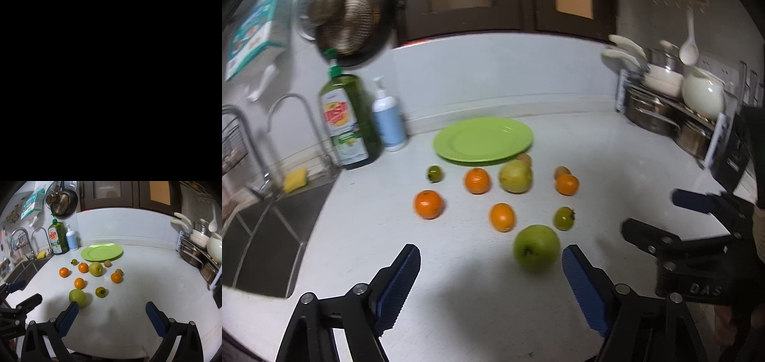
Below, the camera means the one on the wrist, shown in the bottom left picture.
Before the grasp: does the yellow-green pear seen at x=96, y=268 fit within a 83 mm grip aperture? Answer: yes
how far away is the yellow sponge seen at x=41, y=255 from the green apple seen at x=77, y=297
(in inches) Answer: It's about 26.6 in.
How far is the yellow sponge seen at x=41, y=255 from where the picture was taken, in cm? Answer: The depth is 53.5 cm.
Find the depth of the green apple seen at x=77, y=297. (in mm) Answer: 188 mm, roughly.
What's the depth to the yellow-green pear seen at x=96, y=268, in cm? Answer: The depth is 28.2 cm.
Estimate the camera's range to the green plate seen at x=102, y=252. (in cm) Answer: 45.7 cm or so.
